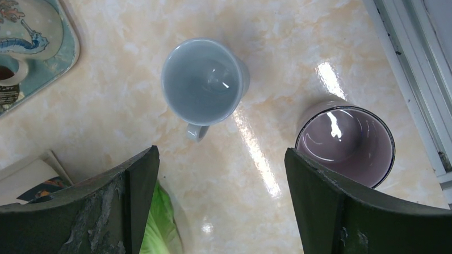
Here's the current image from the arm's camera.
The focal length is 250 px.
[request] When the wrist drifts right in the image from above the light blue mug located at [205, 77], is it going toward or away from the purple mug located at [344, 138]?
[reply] toward
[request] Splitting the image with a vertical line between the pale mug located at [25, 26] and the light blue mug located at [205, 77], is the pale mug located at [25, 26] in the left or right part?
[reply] left
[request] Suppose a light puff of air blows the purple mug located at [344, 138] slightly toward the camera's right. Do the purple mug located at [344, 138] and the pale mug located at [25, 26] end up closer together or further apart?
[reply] further apart
